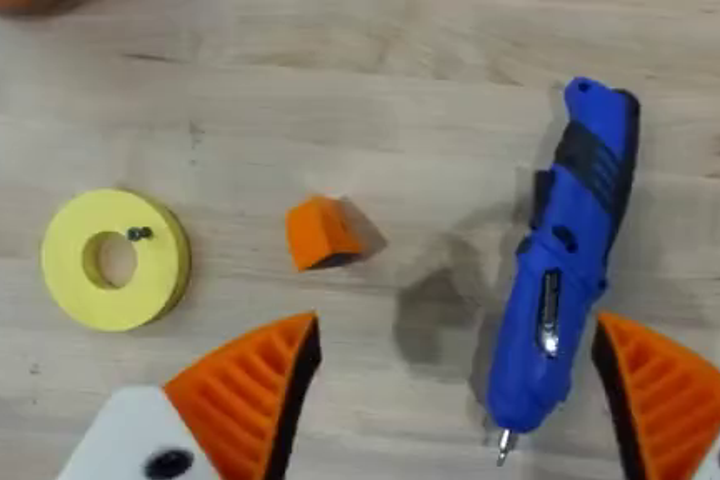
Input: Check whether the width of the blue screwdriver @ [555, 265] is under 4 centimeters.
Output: no
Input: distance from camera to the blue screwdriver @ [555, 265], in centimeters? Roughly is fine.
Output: 34 centimeters
